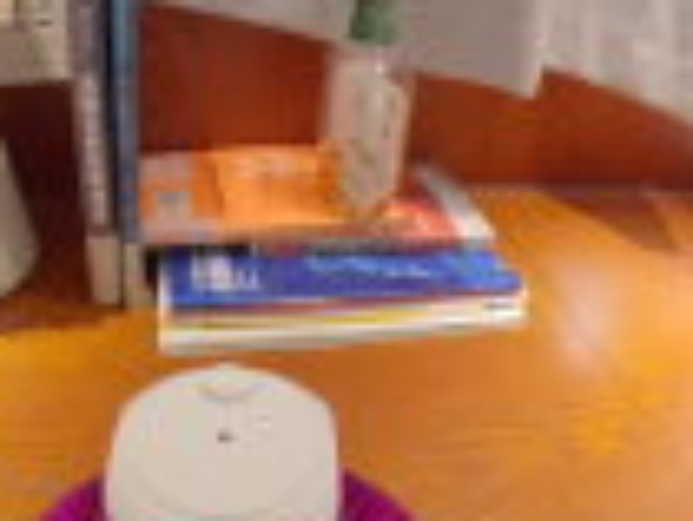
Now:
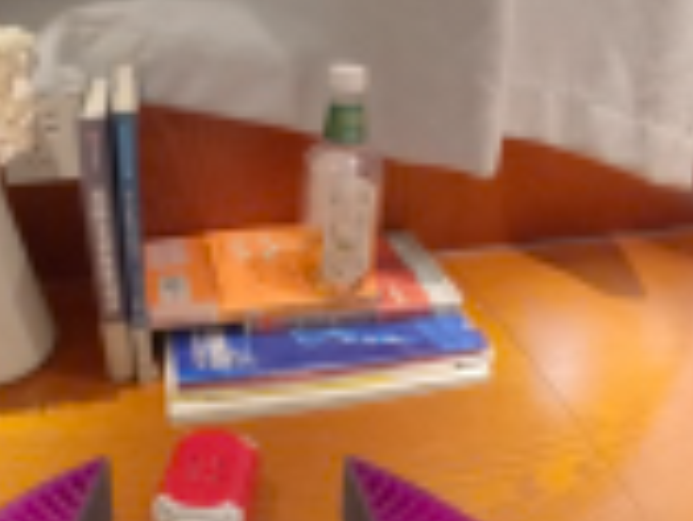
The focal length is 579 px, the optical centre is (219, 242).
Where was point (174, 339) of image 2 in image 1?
[170, 259]
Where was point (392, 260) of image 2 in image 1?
[417, 188]
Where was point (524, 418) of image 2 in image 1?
[561, 371]
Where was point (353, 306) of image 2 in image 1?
[374, 233]
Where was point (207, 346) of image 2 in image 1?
[208, 268]
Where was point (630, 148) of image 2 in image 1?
[672, 89]
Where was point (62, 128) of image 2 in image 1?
[55, 20]
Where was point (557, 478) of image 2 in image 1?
[598, 440]
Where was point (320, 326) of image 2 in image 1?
[336, 253]
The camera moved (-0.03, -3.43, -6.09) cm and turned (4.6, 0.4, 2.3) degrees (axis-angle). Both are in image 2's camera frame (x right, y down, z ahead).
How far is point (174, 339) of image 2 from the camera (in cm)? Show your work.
In image 1: (170, 259)
Lens distortion: small
With the camera's turn undone = (170, 259) rotated by (-4.6, -0.4, -2.3) degrees = (167, 308)
Disparity in y = 308 - 339 = -31 px
Pixels from centre = 308 - 242 = 66 px
Depth = (focal length × move down - pixels from centre × move ahead) / disparity = (579 × (-3.43) - 66 × (-6.09)) / (-31) = (-1985.97 - (-401.94)) / (-31) = -1584.03 / (-31) = 51.1 cm
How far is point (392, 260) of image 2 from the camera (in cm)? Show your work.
In image 1: (417, 188)
Lens distortion: too large to triangulate
Estimated depth ≈ 59.3 cm
